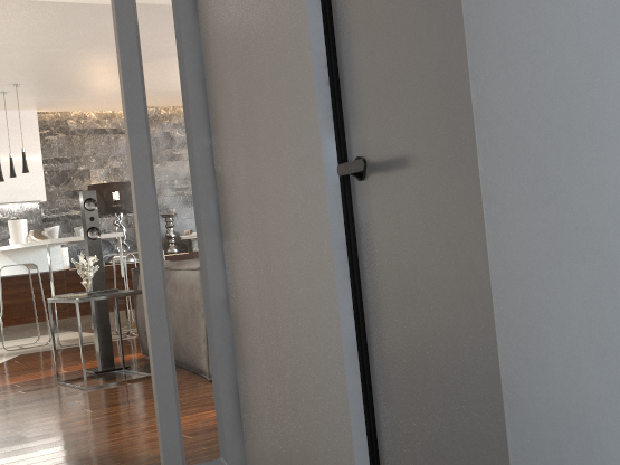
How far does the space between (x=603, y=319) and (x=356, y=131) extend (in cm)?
134

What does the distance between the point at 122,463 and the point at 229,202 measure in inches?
51.1

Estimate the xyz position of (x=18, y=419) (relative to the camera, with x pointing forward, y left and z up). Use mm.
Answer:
(5533, 1501, -981)

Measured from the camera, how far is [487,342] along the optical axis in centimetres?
187

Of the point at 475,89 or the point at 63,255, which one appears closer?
the point at 475,89

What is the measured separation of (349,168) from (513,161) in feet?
3.46

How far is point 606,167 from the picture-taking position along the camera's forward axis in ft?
3.53

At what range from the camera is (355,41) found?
234 centimetres

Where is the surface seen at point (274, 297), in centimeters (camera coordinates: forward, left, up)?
(298, 10, -19)

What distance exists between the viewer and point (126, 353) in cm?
830

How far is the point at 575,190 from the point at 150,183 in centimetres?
241

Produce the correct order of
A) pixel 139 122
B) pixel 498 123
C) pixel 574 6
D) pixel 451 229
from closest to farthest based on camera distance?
pixel 574 6 → pixel 498 123 → pixel 451 229 → pixel 139 122

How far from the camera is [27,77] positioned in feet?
31.7

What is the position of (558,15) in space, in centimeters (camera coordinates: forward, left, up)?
(114, -29, 26)

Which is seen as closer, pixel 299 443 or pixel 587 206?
pixel 587 206

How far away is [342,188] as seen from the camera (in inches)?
97.2

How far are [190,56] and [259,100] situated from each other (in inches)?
26.1

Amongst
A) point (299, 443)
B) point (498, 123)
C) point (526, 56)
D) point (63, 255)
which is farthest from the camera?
point (63, 255)

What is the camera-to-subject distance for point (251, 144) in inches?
120

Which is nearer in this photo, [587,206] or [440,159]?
[587,206]

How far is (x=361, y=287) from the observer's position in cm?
246

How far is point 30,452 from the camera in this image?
4.55m

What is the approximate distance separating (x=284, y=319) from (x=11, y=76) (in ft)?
23.9
